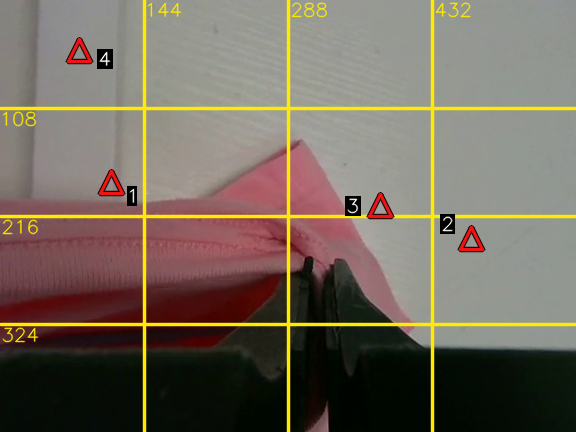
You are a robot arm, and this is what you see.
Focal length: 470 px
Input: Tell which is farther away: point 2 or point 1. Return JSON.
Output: {"answer": "point 2"}
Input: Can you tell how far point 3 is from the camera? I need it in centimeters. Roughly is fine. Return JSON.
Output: {"answer_cm": 25}
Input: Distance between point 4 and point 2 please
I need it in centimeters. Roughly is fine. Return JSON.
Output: {"answer_cm": 22}
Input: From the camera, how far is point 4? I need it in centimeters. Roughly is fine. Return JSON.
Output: {"answer_cm": 19}
